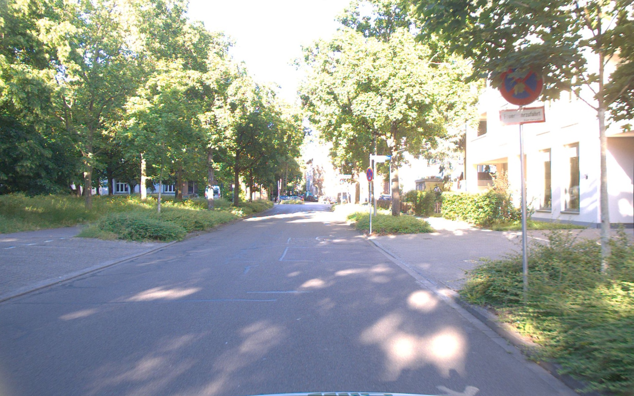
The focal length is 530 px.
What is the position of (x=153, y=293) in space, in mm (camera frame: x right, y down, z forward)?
(-2745, 1531, 8644)

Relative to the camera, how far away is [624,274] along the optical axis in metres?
5.41

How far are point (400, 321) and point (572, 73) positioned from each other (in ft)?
12.6

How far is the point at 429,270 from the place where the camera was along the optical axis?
11.3m

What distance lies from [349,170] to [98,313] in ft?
166

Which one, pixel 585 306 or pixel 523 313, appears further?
pixel 523 313

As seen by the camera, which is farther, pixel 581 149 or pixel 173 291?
pixel 581 149

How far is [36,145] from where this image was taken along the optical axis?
1953cm

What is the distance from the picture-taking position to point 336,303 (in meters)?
7.75

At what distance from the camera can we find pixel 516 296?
6.37m

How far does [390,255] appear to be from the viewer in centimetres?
1466

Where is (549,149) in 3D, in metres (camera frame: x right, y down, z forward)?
(11.41, -2.17, 26.69)

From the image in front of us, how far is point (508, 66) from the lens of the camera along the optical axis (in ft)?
22.2

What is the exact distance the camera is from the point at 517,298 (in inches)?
234

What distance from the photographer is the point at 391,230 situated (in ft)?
72.0

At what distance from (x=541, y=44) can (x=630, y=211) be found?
19023 mm

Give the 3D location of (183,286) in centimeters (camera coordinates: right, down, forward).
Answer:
(-240, 152, 925)

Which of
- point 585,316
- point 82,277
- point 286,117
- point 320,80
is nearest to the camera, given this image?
point 585,316

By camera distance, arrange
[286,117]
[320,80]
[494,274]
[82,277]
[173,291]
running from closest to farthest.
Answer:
[494,274] < [173,291] < [82,277] < [320,80] < [286,117]

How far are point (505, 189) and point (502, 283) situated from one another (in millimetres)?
19004

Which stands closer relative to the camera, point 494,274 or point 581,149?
point 494,274

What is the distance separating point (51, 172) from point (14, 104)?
130 inches

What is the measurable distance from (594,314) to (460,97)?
56.7 ft
